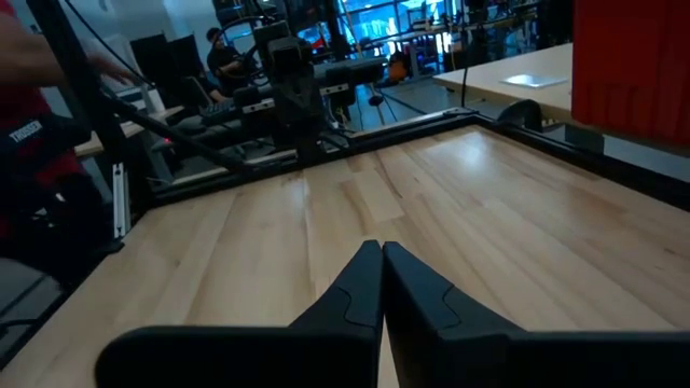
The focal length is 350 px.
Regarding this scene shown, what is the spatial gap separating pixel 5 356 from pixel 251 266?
27.6 cm

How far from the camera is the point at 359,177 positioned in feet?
2.137

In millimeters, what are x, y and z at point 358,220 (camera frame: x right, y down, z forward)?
(14, 34, 498)

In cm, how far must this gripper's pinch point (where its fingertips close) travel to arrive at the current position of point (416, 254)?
29.8

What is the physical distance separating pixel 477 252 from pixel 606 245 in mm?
121

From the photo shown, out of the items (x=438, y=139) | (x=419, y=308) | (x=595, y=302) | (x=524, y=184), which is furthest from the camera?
(x=438, y=139)

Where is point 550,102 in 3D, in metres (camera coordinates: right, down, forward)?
(0.394, -0.183, 0.679)

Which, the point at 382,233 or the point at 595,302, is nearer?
the point at 595,302

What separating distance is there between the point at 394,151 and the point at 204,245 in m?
0.412

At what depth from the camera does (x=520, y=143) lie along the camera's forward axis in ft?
2.049

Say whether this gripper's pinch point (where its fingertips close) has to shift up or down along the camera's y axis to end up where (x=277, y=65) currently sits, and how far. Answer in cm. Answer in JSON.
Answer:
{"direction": "up", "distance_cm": 22.1}

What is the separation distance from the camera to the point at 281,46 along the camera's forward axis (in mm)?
532

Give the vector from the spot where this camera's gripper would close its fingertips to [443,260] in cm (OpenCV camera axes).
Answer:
(9.1, 5.0, 26.6)

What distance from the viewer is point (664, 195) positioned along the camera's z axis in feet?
1.258

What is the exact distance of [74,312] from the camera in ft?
1.455

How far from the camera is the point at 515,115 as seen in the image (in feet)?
2.256

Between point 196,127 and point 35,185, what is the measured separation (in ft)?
1.564

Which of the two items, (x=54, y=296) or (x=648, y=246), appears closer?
(x=648, y=246)

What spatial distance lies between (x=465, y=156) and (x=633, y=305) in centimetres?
38.5

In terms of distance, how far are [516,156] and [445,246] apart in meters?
0.273

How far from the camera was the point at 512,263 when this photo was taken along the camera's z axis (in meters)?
0.346

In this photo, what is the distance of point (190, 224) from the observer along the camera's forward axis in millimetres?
625

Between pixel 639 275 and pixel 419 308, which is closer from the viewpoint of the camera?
pixel 419 308

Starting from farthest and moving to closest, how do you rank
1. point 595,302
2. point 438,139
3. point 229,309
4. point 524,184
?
1. point 438,139
2. point 524,184
3. point 229,309
4. point 595,302

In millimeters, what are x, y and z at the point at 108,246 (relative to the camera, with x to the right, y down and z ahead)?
(-404, 84, 583)

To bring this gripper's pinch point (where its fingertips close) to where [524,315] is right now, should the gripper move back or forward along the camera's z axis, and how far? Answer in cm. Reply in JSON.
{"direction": "forward", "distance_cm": 17.8}

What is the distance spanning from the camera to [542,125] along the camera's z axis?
2.169ft
